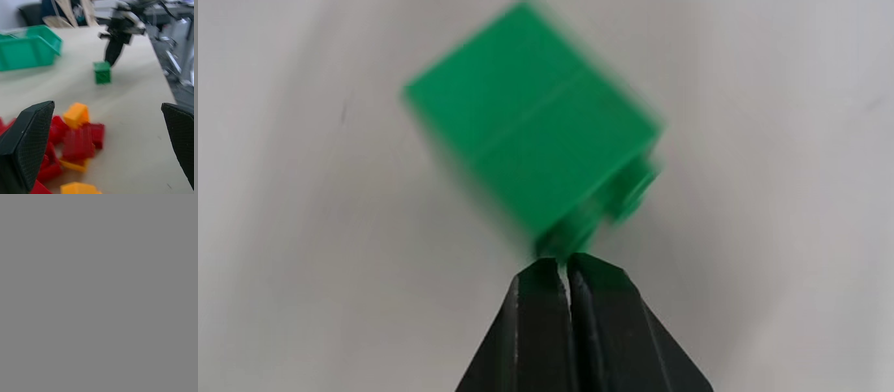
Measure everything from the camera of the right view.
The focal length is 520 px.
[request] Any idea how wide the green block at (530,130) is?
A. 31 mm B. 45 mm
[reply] A
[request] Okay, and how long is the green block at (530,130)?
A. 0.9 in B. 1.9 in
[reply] B
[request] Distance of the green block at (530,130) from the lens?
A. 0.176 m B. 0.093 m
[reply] B
